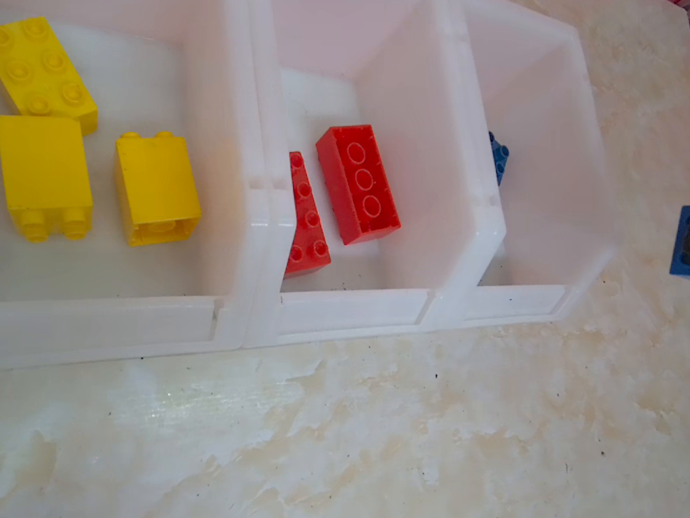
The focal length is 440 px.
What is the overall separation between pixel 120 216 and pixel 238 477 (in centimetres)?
14.0

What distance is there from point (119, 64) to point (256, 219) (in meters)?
0.14

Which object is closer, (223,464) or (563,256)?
(223,464)

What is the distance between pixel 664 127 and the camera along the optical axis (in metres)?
0.56

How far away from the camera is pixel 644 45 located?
1.907 ft

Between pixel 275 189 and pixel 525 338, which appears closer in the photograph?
pixel 275 189

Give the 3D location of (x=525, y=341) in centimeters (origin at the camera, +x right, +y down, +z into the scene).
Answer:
(13.5, 6.1, 35.1)

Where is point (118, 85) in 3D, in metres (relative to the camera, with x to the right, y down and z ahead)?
(-0.124, -0.087, 0.233)

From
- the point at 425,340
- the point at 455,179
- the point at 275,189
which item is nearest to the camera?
the point at 275,189

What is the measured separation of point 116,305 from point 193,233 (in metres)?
0.07

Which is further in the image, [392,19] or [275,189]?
[392,19]

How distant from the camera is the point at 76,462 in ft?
0.58

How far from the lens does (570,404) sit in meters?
0.36

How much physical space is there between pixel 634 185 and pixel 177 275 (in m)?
0.47

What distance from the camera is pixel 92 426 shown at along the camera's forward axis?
18.5 cm

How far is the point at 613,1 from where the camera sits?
22.37 inches

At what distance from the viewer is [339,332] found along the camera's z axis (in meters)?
0.23

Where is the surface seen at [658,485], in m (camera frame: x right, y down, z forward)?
(0.262, 0.181, 0.391)

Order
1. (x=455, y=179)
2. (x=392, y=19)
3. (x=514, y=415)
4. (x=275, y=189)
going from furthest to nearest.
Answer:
(x=514, y=415)
(x=392, y=19)
(x=455, y=179)
(x=275, y=189)

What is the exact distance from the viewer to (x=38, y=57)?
0.644 ft

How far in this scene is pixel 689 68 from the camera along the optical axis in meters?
0.63

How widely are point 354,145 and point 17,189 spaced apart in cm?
18.1

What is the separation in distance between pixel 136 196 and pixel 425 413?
211mm
